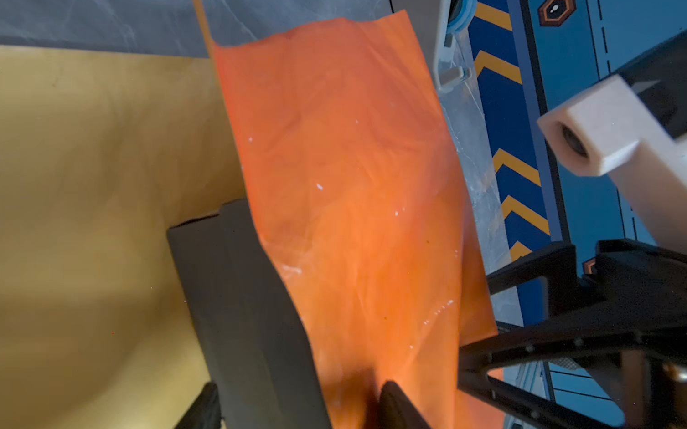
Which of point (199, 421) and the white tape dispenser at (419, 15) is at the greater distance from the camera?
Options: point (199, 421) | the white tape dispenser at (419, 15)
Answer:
the white tape dispenser at (419, 15)
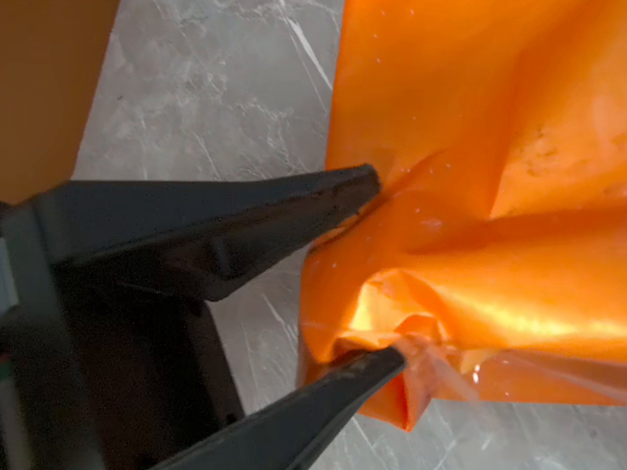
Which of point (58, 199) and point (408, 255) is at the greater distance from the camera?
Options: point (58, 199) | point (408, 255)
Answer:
point (58, 199)
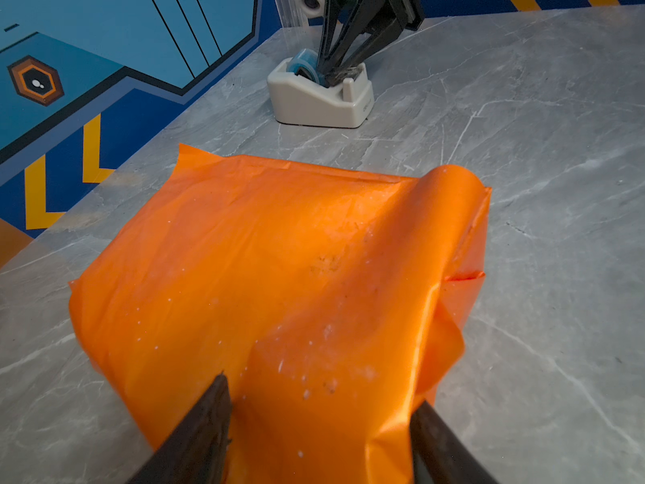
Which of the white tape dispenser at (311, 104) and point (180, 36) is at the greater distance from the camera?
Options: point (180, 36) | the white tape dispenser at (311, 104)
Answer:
point (180, 36)
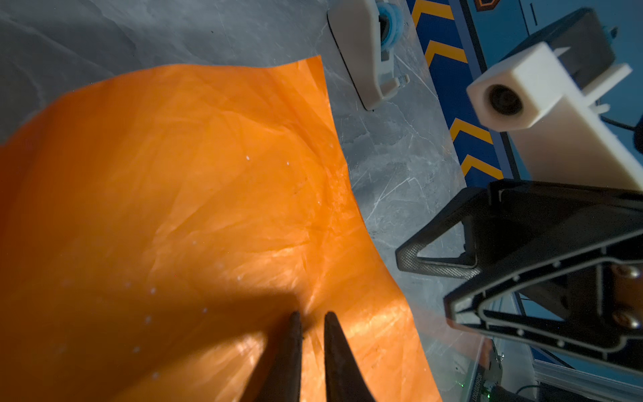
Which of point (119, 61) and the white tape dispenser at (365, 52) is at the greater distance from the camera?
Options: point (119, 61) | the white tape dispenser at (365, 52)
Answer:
the white tape dispenser at (365, 52)
